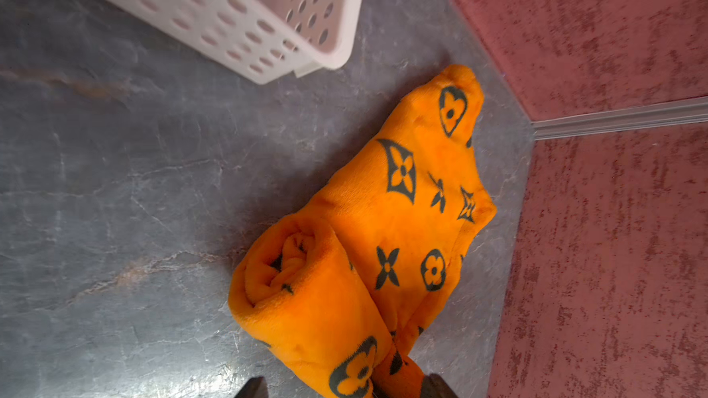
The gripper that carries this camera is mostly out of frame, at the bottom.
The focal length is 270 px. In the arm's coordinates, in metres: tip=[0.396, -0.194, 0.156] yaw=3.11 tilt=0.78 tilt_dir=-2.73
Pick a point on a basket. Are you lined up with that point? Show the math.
Basket: at (268, 38)
Spot straight below the gripper: (249, 310)
Gap right in the image ≈ 0.018 m
Gap up in the image ≈ 0.140 m
Image right, in the arm's axes = (cos(yaw), sin(yaw)) = (cos(3.11), sin(3.11)) = (-1.000, 0.032)
Image up, in the arm's axes = (-sin(yaw), cos(yaw)) = (-0.032, -1.000)
Move = gap right · image right + gap up · image up = 0.018 · (-1.000, 0.032) + 0.140 · (-0.032, -1.000) = (-0.022, -0.139) m
New position = tip + move = (0.396, -0.194) + (-0.022, -0.139) = (0.374, -0.333) m
Distance to move = √((-0.022)² + (-0.139)²) = 0.141 m
Lined up (within 0.02 m)? 0.141 ≥ 0.02, so no
